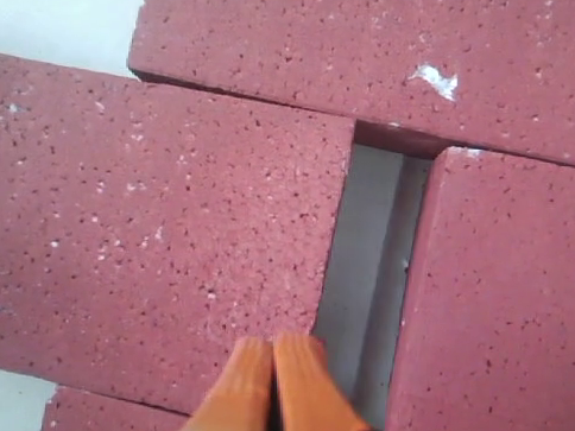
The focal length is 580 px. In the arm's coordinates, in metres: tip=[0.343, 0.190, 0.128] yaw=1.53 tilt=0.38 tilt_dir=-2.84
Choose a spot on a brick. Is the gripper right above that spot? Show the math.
Brick: at (524, 401)
Where the gripper would land: (305, 313)
Gap right in the image ≈ 0.077 m
Gap up in the image ≈ -0.028 m
Image right, in the arm's axes = (cos(yaw), sin(yaw)) = (cos(1.53), sin(1.53)) = (0.041, 0.999)
Image up, in the arm's axes = (-sin(yaw), cos(yaw)) = (-0.999, 0.041)
Move = gap right · image right + gap up · image up = 0.077 · (0.041, 0.999) + (-0.028) · (-0.999, 0.041) = (0.031, 0.076) m
Target = tip + move = (0.343, 0.190) + (0.031, 0.076) = (0.374, 0.266) m
Length of the move = √(0.031² + 0.076²) = 0.082 m
Lined up (within 0.02 m)? 0.082 ≥ 0.02, so no
